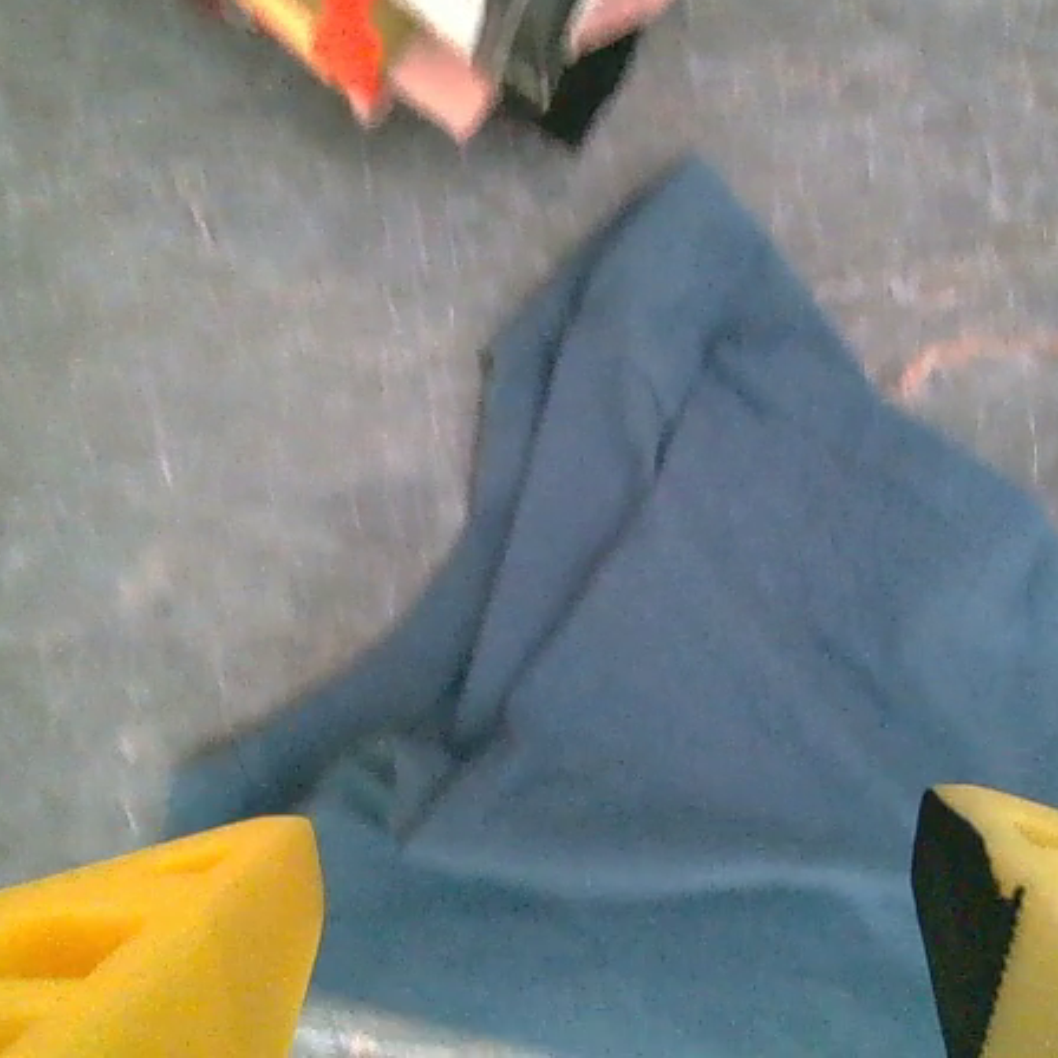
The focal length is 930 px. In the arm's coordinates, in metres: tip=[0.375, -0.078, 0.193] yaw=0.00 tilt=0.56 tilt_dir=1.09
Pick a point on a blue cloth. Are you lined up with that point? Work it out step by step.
Blue cloth: pixel (738, 610)
Where the gripper would land: (447, 641)
Error right in the image ≈ 0.083 m
Error up in the image ≈ 0.007 m
Image right, in the arm's axes = (cos(yaw), sin(yaw)) = (cos(0.00), sin(0.00)) = (1.000, 0.000)
Image up, in the arm's axes = (-sin(yaw), cos(yaw)) = (0.000, 1.000)
Move = error right * image right + error up * image up = 0.083 * (1.000, 0.000) + 0.007 * (0.000, 1.000) = (0.083, 0.007) m
Goal = tip + move = (0.375, -0.078) + (0.083, 0.007) = (0.458, -0.071) m
Length of the move = sqrt(0.083^2 + 0.007^2) = 0.083 m
Lined up (within 0.02 m)? 0.083 >= 0.02, so no
